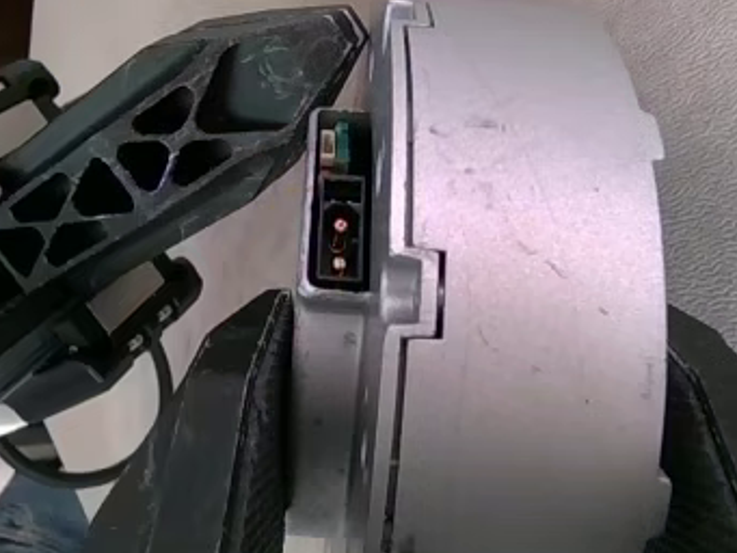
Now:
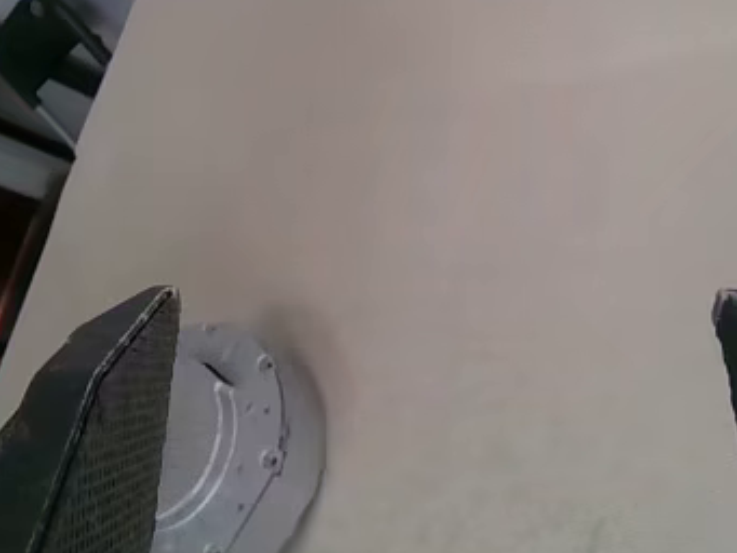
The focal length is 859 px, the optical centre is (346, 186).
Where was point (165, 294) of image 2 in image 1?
on the gripper
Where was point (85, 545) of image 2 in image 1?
on the gripper
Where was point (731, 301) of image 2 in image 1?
on the gripper
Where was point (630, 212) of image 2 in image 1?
out of view
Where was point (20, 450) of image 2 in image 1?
on the gripper
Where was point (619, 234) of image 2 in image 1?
out of view
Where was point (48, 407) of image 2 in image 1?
on the gripper
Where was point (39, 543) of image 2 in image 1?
on the gripper
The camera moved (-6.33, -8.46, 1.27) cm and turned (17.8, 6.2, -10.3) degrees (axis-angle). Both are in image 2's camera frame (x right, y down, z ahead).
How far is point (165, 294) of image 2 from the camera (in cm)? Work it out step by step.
Same point in image 1: it moves with the camera, so can't triangulate
Depth ≈ 10.2 cm
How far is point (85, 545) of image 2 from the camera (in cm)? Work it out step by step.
Same point in image 1: it moves with the camera, so can't triangulate
Depth ≈ 7.1 cm
